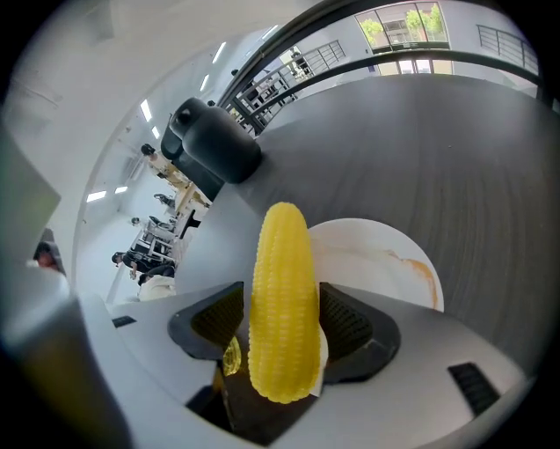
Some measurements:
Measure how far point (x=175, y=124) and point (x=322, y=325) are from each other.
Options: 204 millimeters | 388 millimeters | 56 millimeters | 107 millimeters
388 millimeters
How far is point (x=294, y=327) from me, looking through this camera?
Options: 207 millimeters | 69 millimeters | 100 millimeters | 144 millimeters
69 millimeters
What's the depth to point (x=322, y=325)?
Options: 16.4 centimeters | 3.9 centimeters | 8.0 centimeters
8.0 centimeters
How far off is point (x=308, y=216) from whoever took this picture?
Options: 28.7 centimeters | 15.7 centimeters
15.7 centimeters
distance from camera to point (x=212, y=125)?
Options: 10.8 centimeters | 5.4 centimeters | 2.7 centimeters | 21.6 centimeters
21.6 centimeters
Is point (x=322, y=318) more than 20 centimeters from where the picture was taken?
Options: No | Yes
No
